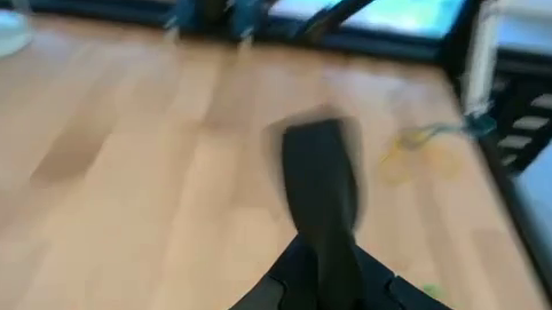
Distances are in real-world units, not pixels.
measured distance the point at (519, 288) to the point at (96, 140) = 428 mm
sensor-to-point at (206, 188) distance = 357 mm
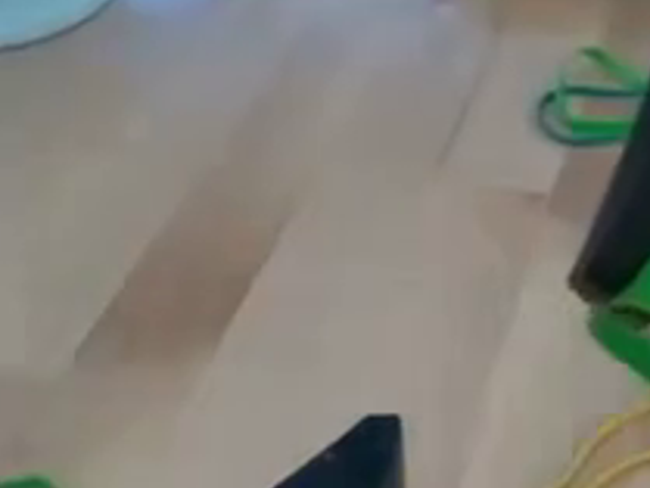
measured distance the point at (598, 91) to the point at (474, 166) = 68 mm
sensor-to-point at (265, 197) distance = 399 mm
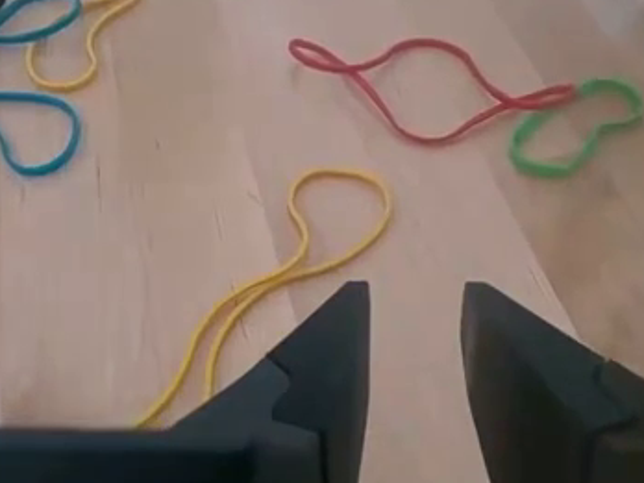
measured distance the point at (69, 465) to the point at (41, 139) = 238 mm
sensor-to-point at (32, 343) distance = 202 mm
